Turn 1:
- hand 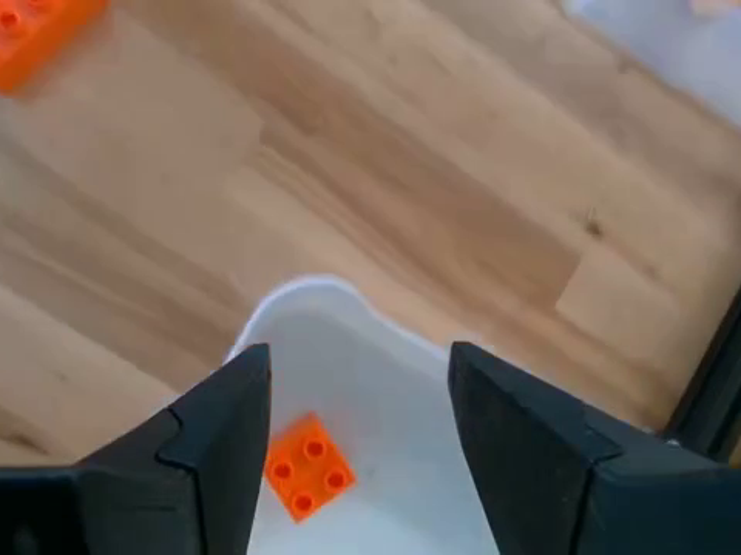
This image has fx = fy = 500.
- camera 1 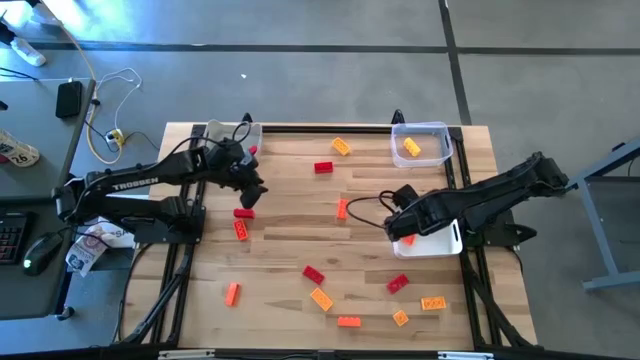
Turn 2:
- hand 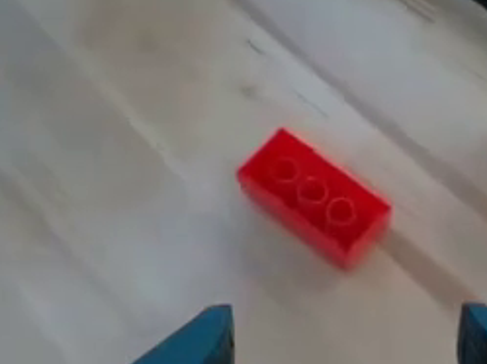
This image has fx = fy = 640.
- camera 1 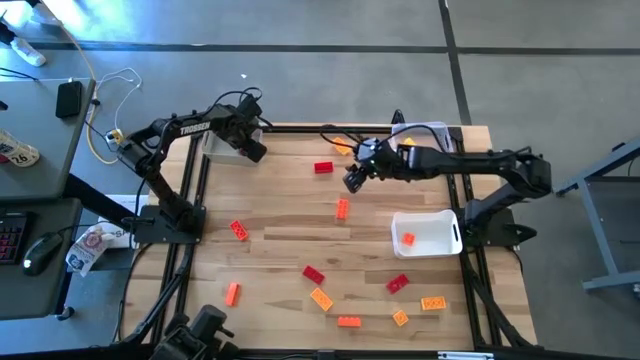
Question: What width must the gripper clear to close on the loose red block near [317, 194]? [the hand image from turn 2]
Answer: 3.5 centimeters

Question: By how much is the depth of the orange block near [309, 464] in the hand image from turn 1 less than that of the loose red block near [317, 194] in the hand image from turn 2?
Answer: 7.5 centimeters

